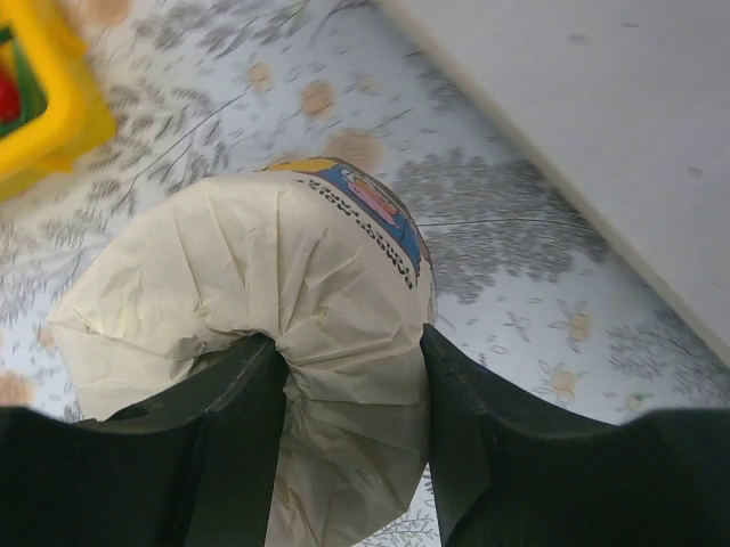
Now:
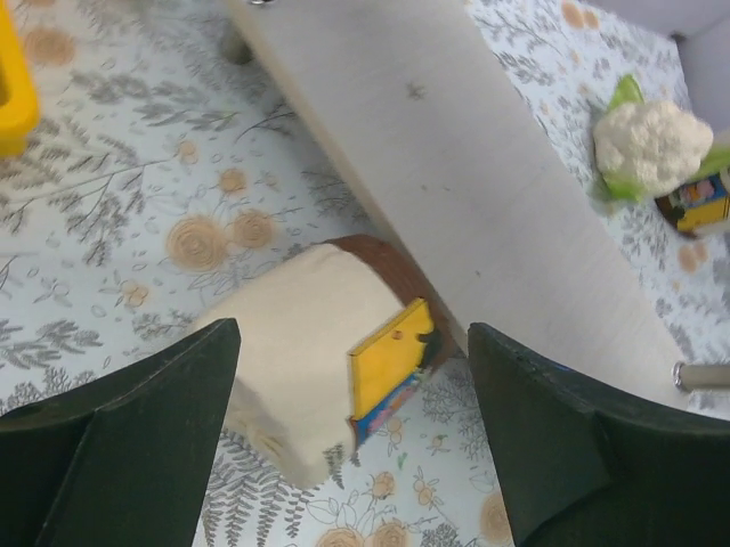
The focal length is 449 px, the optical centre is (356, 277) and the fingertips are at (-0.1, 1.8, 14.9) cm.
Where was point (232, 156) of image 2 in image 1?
[311, 65]
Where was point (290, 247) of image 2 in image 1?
[400, 168]
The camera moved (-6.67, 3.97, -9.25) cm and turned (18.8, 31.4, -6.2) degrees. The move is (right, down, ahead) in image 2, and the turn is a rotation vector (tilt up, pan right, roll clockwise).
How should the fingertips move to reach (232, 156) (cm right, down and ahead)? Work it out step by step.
In image 1: (311, 65)
Lens distortion: small
Without the rotation = (311, 65) rotated by (-18.8, -31.4, 6.2) degrees = (57, 185)
Shift in x = 57 − 232 = -175 px
Pixels from centre = 57 − 356 = -299 px
Depth = (focal length × move right − pixels from centre × move ahead) / shift = (449 × (-6.67) − (-299) × (-9.25)) / (-175) = (-2994.83 − 2765.75) / (-175) = -5760.58 / (-175) = 32.9 cm
Right of the camera = (x − centre x) × depth / focal length = (232 − 356) × 32.9 / 449 = -9.1 cm
Down from the camera = (y − centre y) × depth / focal length = (156 − 277) × 32.9 / 449 = -8.9 cm
From the fingertips = (right, down, depth) − fingertips = (-9.1, -8.9, 32.9) − (-0.1, 1.8, 14.9) = (-9.0, -10.7, 18.0) cm
Between the fingers? no
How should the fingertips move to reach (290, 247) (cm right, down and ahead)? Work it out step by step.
In image 1: (400, 168)
Lens distortion: small
Without the rotation = (400, 168) rotated by (-18.8, -31.4, 6.2) degrees = (144, 309)
Shift in x = 144 − 290 = -146 px
Pixels from centre = 144 − 356 = -212 px
Depth = (focal length × move right − pixels from centre × move ahead) / shift = (449 × (-6.67) − (-212) × (-9.25)) / (-146) = (-2994.83 − 1961) / (-146) = -4955.83 / (-146) = 33.9 cm
Right of the camera = (x − centre x) × depth / focal length = (290 − 356) × 33.9 / 449 = -5.0 cm
Down from the camera = (y − centre y) × depth / focal length = (247 − 277) × 33.9 / 449 = -2.3 cm
From the fingertips = (right, down, depth) − fingertips = (-5.0, -2.3, 33.9) − (-0.1, 1.8, 14.9) = (-4.9, -4.1, 19.0) cm
Between the fingers? no
